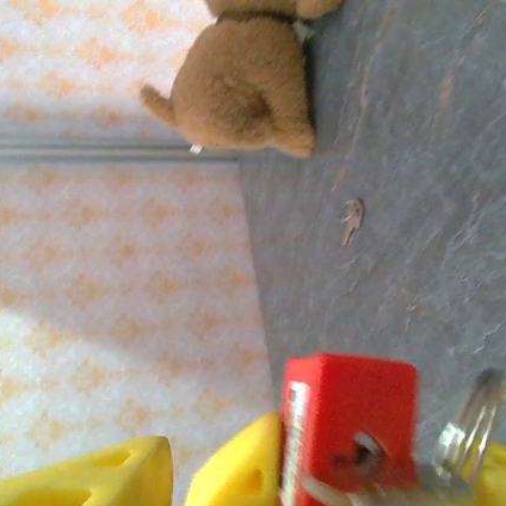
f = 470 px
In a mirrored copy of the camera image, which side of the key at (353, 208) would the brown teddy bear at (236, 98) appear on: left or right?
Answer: Right
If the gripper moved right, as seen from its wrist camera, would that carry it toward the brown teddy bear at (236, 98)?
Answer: No
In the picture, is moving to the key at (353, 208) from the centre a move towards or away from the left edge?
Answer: Away from
